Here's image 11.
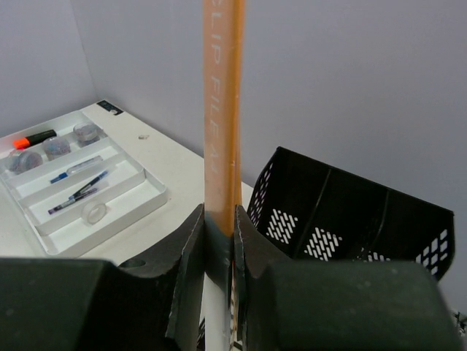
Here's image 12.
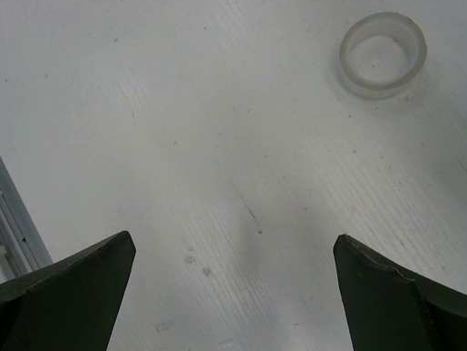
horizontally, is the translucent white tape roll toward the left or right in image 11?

Left.

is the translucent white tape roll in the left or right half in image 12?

Right.

